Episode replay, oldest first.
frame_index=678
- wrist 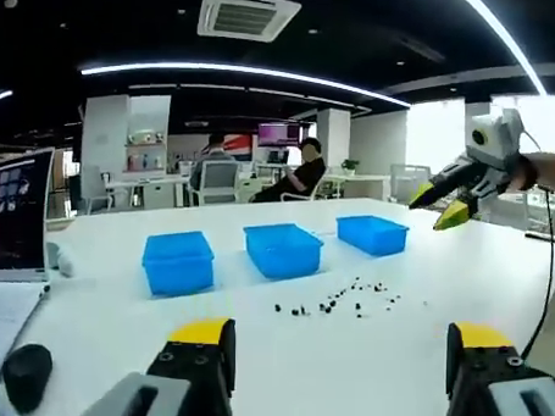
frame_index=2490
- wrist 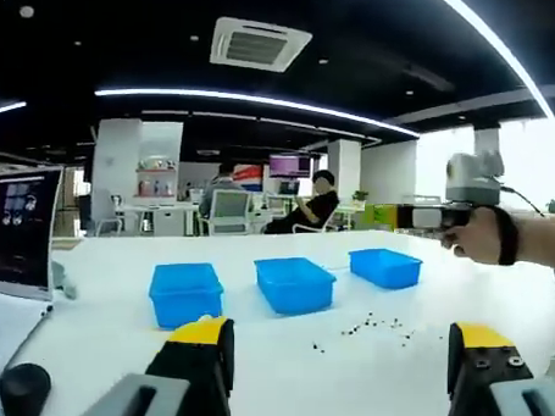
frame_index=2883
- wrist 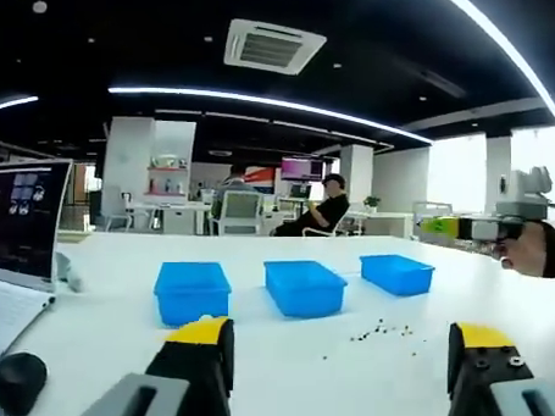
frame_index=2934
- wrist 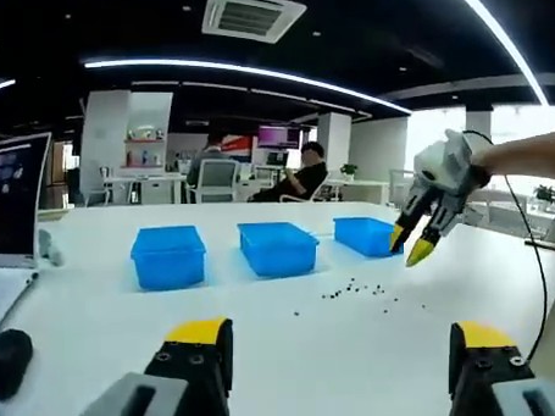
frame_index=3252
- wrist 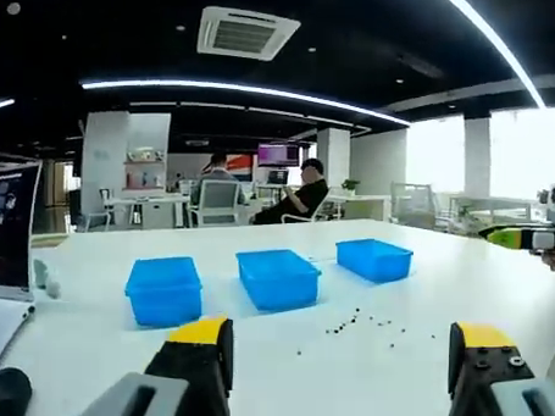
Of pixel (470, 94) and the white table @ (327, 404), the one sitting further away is pixel (470, 94).
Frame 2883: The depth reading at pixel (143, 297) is 0.42 m.
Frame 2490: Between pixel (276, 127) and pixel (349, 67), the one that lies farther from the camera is pixel (276, 127).
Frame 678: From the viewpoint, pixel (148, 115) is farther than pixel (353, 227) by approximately 2.99 m.
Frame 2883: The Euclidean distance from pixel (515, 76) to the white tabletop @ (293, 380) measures 3.47 m.
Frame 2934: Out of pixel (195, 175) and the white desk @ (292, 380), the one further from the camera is pixel (195, 175).
